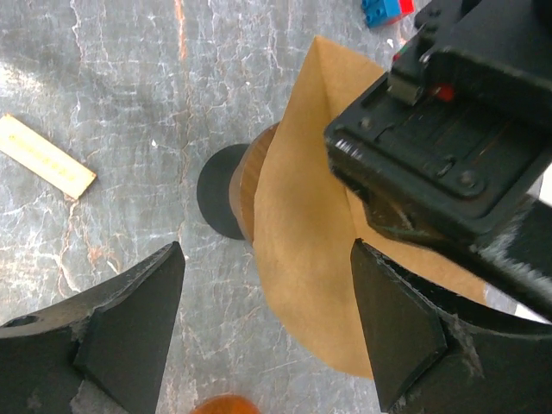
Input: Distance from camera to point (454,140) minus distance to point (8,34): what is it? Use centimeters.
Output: -18.1
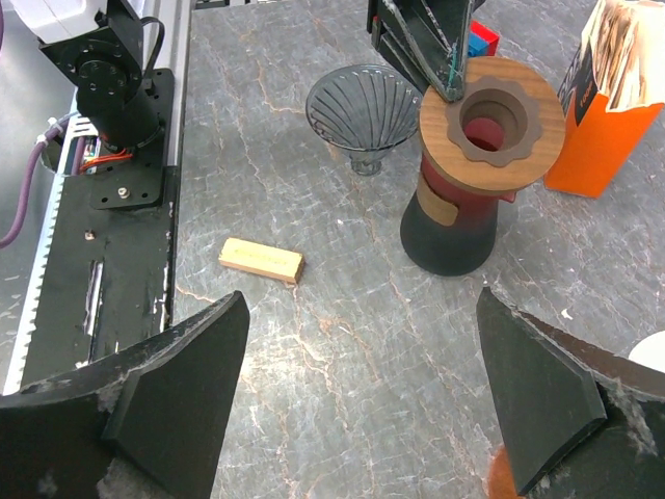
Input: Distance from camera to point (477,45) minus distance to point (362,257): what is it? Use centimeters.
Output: 8.5
